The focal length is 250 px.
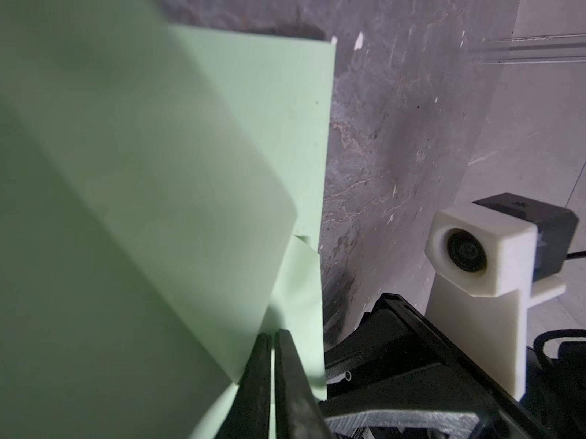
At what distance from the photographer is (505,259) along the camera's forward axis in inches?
4.11

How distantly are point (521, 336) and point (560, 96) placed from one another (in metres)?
0.677

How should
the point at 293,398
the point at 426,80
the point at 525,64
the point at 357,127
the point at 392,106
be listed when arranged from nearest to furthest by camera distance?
the point at 293,398, the point at 357,127, the point at 392,106, the point at 426,80, the point at 525,64

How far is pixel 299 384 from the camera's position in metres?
0.073

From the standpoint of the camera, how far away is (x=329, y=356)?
0.133m

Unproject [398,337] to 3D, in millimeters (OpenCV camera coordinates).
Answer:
(57, 61, 144)

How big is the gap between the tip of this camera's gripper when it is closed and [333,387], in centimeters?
7.5

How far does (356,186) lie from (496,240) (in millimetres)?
57

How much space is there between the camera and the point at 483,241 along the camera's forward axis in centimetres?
10.9

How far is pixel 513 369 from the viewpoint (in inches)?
4.80

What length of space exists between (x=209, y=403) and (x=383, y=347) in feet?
0.321

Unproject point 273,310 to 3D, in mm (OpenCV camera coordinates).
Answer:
(-7, 31, 90)

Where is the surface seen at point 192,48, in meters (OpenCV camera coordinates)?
(-0.019, -0.030, 0.043)

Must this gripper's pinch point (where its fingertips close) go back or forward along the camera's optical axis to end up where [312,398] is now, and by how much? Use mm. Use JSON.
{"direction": "back", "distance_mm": 27}

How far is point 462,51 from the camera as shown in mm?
207

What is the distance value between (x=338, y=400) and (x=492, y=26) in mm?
384

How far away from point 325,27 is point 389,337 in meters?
0.141

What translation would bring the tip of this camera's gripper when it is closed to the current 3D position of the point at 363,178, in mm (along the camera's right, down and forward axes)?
(44, -66, 31)

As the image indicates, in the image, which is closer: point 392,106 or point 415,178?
point 392,106

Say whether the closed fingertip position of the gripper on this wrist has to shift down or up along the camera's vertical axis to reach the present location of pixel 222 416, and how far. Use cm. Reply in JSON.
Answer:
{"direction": "down", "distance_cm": 1.8}

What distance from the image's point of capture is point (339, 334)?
0.593 feet

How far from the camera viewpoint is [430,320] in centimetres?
16.2

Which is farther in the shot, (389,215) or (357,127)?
(389,215)

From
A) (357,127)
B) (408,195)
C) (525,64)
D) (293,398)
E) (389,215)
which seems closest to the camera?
(293,398)

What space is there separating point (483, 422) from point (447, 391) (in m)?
0.015

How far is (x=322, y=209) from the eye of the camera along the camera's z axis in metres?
0.103

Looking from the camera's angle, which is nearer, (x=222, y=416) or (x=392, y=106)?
(x=222, y=416)
